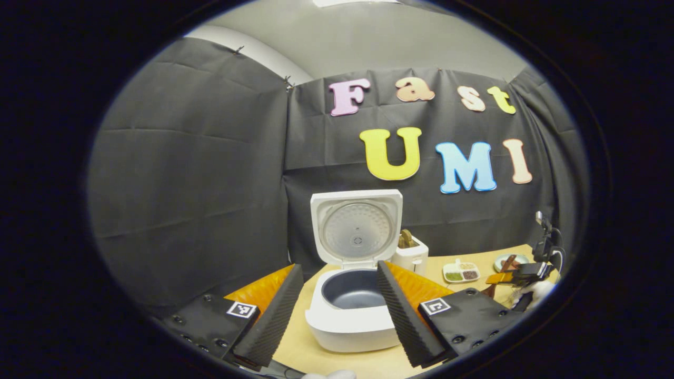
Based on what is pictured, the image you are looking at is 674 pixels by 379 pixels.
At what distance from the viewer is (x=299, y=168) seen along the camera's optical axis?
109.9 centimetres

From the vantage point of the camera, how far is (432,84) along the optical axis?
81.2cm

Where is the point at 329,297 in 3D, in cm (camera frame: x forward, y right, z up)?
(41.6, -2.2, -36.8)

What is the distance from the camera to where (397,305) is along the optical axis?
7.8cm

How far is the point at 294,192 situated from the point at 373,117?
0.78 m

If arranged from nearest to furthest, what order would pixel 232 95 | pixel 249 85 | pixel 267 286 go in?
1. pixel 267 286
2. pixel 232 95
3. pixel 249 85

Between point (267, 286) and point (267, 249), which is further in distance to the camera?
point (267, 249)

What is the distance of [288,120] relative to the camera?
1176 mm

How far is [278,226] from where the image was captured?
1.00 metres

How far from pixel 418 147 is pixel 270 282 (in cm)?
99.5

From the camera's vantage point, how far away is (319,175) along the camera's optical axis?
105.6 centimetres

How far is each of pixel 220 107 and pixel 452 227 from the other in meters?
1.51

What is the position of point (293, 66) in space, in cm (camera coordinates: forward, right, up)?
(213.7, -77.8, 253.5)

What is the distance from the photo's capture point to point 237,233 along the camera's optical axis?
74.1 cm

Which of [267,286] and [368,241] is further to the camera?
[368,241]

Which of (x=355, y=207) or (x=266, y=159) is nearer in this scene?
(x=355, y=207)

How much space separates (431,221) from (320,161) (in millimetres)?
798

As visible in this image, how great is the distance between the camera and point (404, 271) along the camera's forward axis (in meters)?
0.12

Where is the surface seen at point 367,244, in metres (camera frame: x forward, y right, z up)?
(0.496, 0.096, -0.190)

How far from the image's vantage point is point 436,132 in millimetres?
828

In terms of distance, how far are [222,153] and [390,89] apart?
116.5 centimetres

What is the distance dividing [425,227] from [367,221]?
57.3 cm

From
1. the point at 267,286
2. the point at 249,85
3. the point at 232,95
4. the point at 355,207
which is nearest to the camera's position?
the point at 267,286
